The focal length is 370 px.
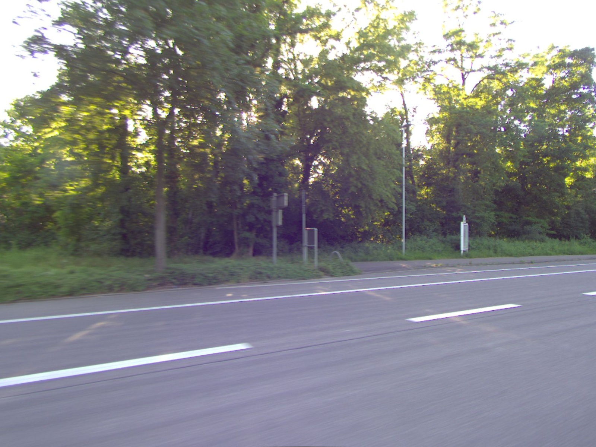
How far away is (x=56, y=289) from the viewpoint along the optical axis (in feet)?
31.8

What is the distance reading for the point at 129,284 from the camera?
10.6m

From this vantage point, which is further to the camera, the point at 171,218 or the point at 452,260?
the point at 452,260

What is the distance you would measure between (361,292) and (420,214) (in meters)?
25.6

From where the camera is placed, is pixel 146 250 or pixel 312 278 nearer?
pixel 312 278

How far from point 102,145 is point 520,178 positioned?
40.5 meters

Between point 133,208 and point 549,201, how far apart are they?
36.9 m

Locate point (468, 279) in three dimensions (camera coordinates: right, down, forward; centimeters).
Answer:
(565, 176, 1199)

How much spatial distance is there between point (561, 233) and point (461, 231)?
20.7 m

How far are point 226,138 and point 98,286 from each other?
18.0 ft

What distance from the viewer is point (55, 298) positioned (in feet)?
30.1

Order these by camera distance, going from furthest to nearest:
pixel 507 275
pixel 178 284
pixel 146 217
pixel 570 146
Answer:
pixel 570 146 > pixel 146 217 > pixel 507 275 > pixel 178 284

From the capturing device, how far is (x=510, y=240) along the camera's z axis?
2997 centimetres

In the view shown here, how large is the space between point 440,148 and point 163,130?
31.2 metres

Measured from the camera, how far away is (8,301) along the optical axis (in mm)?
8744

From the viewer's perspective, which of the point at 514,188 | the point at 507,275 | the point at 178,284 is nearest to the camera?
the point at 178,284

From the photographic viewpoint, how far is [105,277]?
1063 cm

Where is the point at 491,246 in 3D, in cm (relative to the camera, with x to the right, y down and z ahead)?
(1550, 172, 2891)

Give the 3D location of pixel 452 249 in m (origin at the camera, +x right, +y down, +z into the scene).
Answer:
(11.58, 1.82, 27.10)

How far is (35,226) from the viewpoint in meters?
21.2

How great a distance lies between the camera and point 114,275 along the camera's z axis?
1066 centimetres

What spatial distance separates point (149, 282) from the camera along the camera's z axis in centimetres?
1094

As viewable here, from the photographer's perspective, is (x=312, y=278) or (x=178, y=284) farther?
(x=312, y=278)
